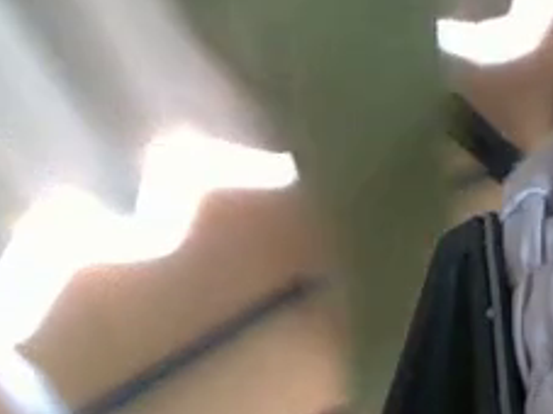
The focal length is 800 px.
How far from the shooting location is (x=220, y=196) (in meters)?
0.662

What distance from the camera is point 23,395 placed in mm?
773

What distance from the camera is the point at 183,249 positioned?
69.0 centimetres

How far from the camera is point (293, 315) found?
0.777m

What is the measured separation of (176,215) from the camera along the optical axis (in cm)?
66.5

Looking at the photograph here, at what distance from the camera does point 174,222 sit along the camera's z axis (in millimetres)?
670
